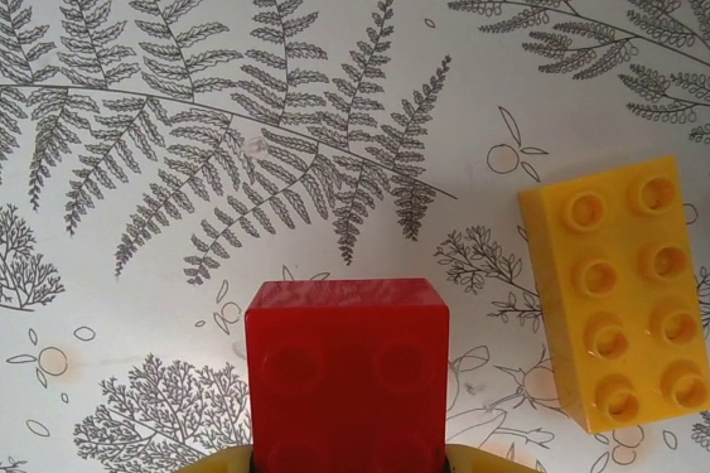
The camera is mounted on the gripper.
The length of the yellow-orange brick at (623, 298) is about 6.3cm.
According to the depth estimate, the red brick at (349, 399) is 8.0cm from the camera.
